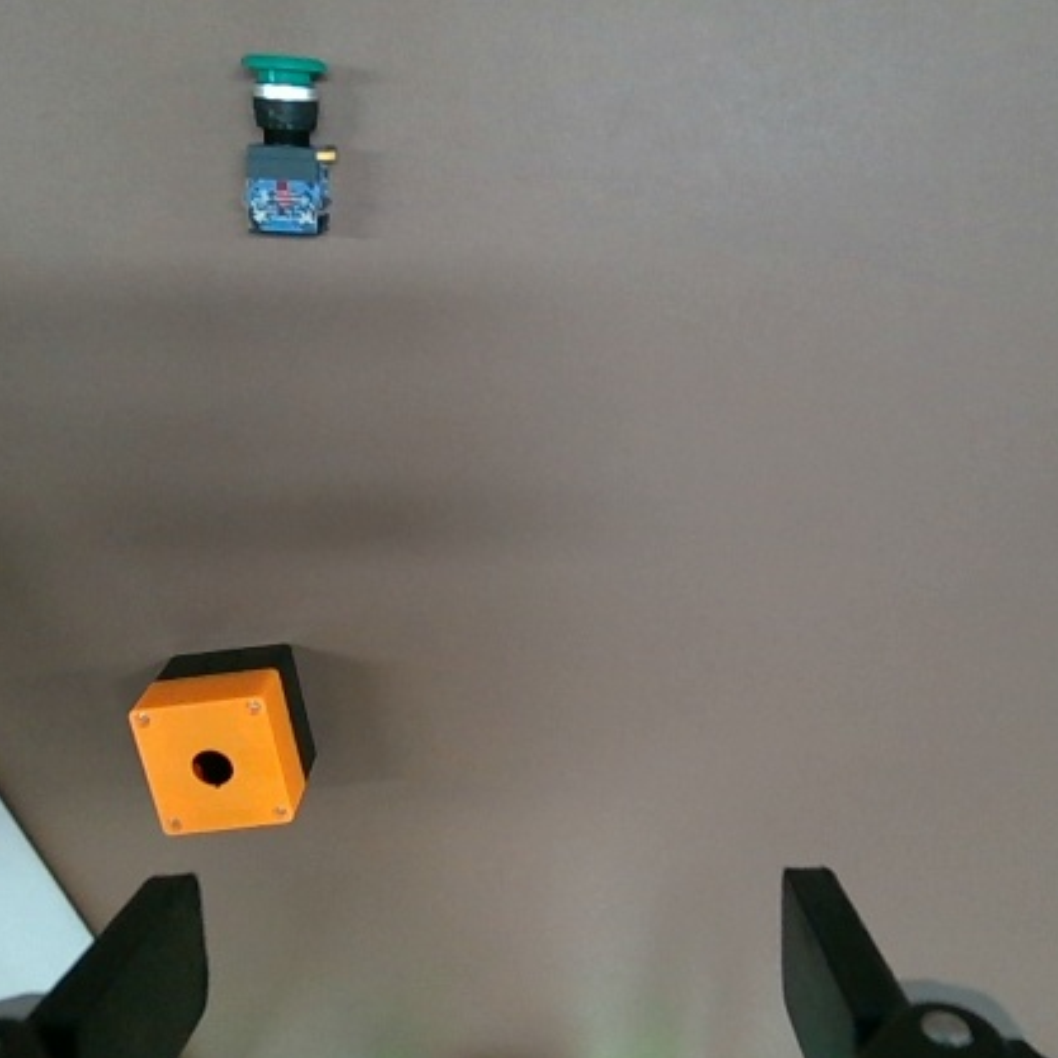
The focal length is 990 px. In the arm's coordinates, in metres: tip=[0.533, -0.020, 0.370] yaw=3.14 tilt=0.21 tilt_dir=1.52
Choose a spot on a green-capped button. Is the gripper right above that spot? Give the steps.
Green-capped button: at (280, 143)
Going straight down, the gripper lands at: (536, 415)
Gap right in the picture ~ -0.116 m
Gap up in the picture ~ 0.137 m
Picture right, in the arm's axes = (cos(yaw), sin(yaw)) = (cos(3.14), sin(3.14)) = (-1.000, 0.002)
Picture up, in the arm's axes = (-sin(yaw), cos(yaw)) = (-0.002, -1.000)
Move = gap right * picture right + gap up * picture up = -0.116 * (-1.000, 0.002) + 0.137 * (-0.002, -1.000) = (0.116, -0.137) m
New position = tip + move = (0.533, -0.020) + (0.116, -0.137) = (0.649, -0.157) m
Length of the move = sqrt(0.116**2 + (-0.137)**2) = 0.180 m
Lined up (within 0.02 m)? 0.180 >= 0.02, so no
